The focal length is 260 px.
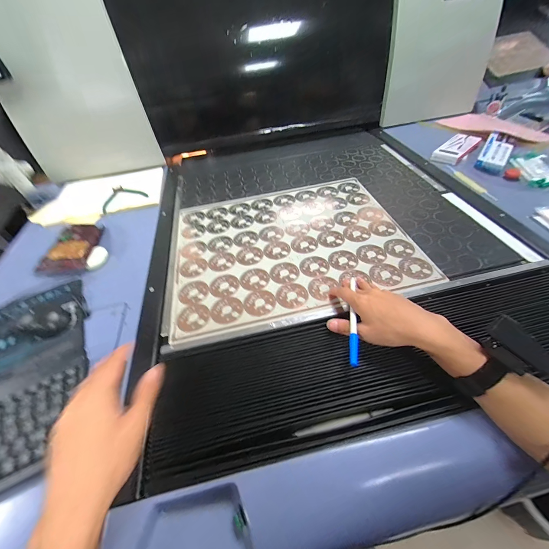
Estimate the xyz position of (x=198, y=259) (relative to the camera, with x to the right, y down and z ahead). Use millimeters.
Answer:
(-164, -33, 572)

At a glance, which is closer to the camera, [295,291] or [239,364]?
[239,364]

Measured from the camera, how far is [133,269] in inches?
22.55

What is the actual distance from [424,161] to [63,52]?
1.062 metres

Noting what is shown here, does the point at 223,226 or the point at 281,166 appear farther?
the point at 281,166

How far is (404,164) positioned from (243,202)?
0.491m

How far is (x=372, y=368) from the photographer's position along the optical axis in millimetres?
377

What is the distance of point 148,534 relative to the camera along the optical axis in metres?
0.292

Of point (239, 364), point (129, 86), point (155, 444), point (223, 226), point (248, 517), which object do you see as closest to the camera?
point (248, 517)

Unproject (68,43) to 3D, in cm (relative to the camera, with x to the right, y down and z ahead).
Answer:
(-56.2, -62.9, 71.8)

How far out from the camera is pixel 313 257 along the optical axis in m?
0.545

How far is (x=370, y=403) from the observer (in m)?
0.357

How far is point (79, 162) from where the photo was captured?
863 mm

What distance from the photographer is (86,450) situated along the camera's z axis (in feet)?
0.757

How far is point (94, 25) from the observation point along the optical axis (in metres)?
0.707

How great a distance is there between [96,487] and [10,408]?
0.250 meters

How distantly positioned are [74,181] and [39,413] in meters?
0.801

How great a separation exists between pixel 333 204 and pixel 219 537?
637 mm

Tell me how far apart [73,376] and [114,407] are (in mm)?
190

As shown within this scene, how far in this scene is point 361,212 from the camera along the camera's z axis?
0.633 meters

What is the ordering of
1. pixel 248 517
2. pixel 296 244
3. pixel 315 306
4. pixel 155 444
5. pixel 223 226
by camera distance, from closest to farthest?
pixel 248 517 → pixel 155 444 → pixel 315 306 → pixel 296 244 → pixel 223 226

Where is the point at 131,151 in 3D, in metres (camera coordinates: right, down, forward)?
(-0.476, -0.409, 0.876)

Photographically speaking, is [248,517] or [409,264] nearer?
[248,517]
